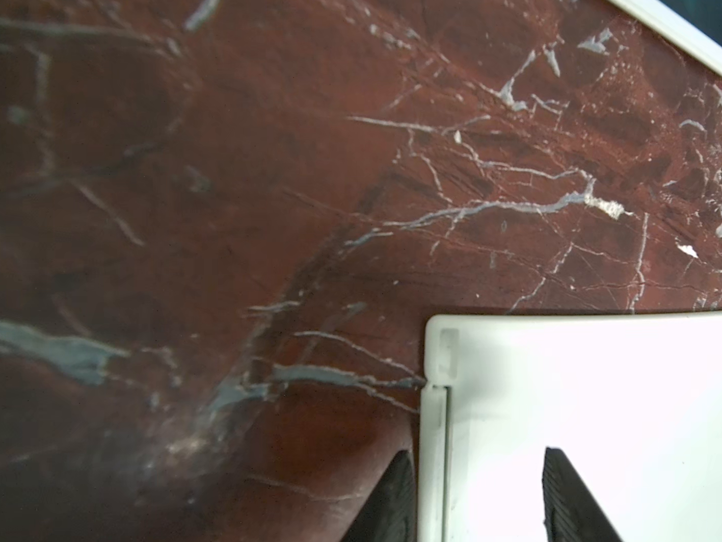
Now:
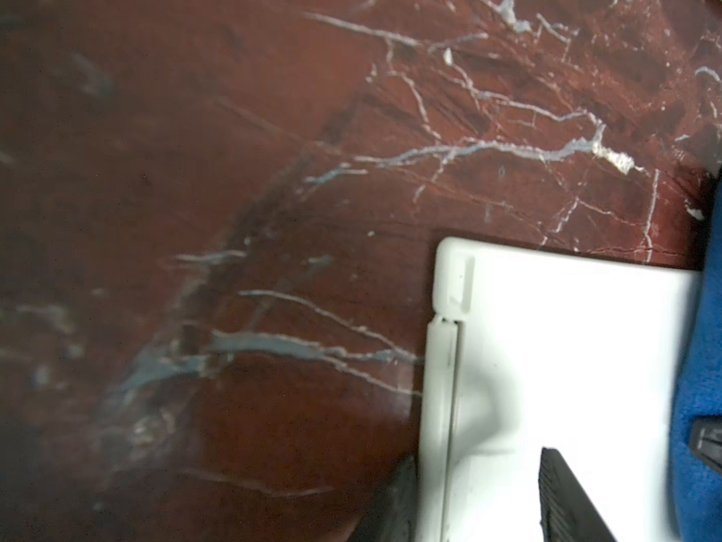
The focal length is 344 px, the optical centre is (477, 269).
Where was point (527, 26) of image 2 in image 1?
[523, 105]
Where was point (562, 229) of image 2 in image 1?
[558, 270]
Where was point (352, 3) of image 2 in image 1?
[382, 105]
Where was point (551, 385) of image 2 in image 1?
[551, 408]
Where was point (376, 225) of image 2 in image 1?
[400, 275]
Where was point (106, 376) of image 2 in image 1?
[197, 400]
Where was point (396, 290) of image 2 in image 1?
[416, 328]
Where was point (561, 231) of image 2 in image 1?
[558, 272]
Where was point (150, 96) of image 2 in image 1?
[235, 189]
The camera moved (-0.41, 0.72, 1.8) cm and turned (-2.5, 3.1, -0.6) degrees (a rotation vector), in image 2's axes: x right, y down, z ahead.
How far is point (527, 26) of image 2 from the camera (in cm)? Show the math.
Same point in image 1: (523, 105)
Lens distortion: small, but non-square pixels can throw off triangulation
Depth by eye ≈ 9.7 cm
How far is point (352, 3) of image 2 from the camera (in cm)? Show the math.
Same point in image 1: (382, 105)
Lens distortion: small, but non-square pixels can throw off triangulation
Depth by eye ≈ 7.7 cm
